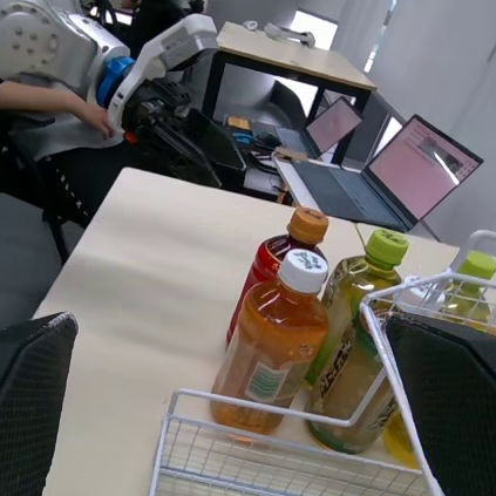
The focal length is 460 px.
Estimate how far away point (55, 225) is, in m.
1.162
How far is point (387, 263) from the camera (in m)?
0.345
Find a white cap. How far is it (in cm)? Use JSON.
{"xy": [303, 272], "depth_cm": 28.8}
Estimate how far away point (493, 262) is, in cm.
35.6
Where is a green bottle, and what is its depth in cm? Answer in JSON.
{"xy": [369, 272], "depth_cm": 35.5}
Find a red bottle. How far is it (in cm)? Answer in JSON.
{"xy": [307, 228], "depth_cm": 33.7}
